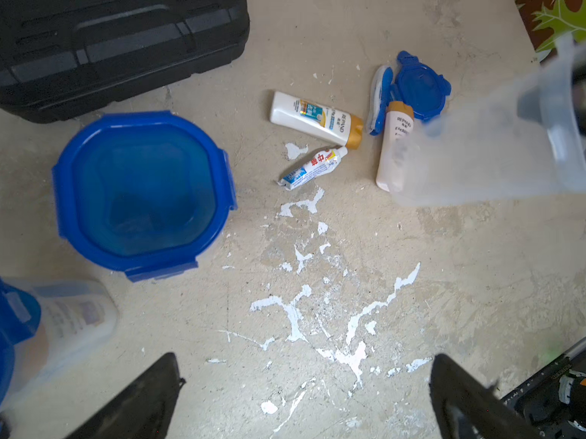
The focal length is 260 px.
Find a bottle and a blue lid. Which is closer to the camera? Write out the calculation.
Bottle: pixel (330, 124), depth ≈ 31.7 cm
Blue lid: pixel (424, 89), depth ≈ 39.3 cm
Comparison: 31.7 < 39.3
Closer to the camera: bottle
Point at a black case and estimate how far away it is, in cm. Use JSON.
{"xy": [52, 57], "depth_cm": 20.5}
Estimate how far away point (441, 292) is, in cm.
34.9
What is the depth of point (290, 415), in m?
0.27
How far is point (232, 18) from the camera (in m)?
0.26
